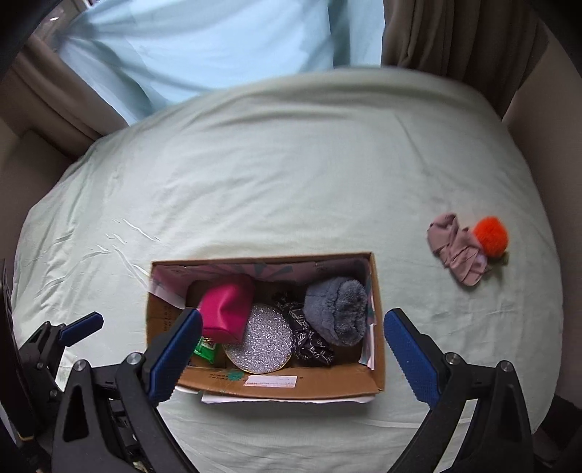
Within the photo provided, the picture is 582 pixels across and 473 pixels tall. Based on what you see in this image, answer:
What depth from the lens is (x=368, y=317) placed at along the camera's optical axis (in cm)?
24.0

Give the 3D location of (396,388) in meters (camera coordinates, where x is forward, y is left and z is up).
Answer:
(0.250, -0.152, -0.204)

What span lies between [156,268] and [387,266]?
13.57 inches

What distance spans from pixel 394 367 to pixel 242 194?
377 millimetres

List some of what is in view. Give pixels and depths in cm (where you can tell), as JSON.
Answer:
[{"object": "dark patterned cloth", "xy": [309, 338], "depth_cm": 27.4}, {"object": "light blue sheer curtain", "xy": [200, 39]}, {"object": "orange pompom", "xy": [489, 233]}, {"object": "open cardboard box", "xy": [378, 327], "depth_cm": 21.1}, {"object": "pale green bedsheet", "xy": [291, 163], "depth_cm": 38.8}, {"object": "green wipes pack", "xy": [207, 347], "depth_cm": 28.4}]

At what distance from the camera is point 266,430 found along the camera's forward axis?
256 millimetres

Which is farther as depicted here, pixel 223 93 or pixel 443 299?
pixel 223 93

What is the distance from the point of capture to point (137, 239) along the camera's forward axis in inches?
15.85

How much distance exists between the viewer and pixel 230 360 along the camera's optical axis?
0.970ft

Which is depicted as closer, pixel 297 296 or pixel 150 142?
pixel 297 296

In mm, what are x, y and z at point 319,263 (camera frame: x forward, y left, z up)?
(257, -33, -19)

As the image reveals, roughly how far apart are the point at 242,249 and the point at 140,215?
286mm

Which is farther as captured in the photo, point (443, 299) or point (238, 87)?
point (238, 87)

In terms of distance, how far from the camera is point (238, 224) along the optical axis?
0.369m

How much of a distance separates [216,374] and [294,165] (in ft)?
1.188

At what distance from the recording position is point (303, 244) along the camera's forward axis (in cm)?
33.9

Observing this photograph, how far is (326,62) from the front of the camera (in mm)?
602

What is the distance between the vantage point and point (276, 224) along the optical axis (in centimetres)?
35.6
